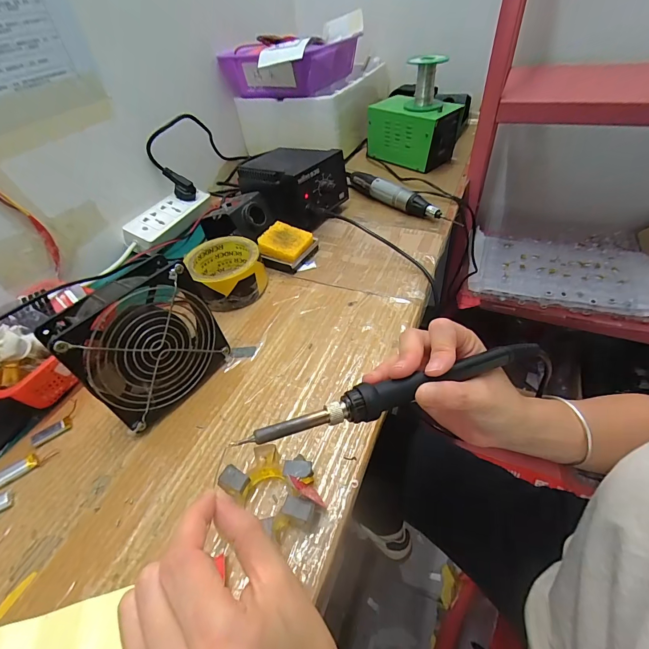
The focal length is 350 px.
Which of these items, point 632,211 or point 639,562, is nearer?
point 639,562

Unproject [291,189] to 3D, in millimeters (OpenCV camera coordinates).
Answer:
(-49, -198, 513)

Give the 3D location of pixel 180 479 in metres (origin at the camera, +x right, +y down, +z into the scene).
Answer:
(-0.122, 0.131, 0.294)

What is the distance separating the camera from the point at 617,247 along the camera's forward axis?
2.552ft

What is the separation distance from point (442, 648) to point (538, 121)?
3.308 feet

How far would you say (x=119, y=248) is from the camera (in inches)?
21.28

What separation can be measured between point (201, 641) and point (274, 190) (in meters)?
0.513

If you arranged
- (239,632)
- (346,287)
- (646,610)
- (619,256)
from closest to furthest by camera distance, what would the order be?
1. (239,632)
2. (646,610)
3. (346,287)
4. (619,256)

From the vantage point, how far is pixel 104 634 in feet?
0.751

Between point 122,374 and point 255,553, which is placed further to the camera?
point 122,374

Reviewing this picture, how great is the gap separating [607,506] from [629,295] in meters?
0.598

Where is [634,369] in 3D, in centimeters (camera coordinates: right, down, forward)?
(79.9, 11.6, 89.8)

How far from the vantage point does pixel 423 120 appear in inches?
24.08

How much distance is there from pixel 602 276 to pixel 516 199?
0.316 meters

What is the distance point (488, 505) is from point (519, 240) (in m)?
0.632

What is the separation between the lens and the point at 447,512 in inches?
18.98

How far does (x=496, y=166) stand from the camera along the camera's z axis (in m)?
0.762

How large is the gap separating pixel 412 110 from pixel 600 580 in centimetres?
68.5

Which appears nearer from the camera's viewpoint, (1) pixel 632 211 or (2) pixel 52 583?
(2) pixel 52 583

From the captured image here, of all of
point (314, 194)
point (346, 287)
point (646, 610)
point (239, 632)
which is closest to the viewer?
point (239, 632)

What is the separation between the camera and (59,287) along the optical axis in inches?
16.44

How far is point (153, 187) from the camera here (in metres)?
0.578

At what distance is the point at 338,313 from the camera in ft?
1.368
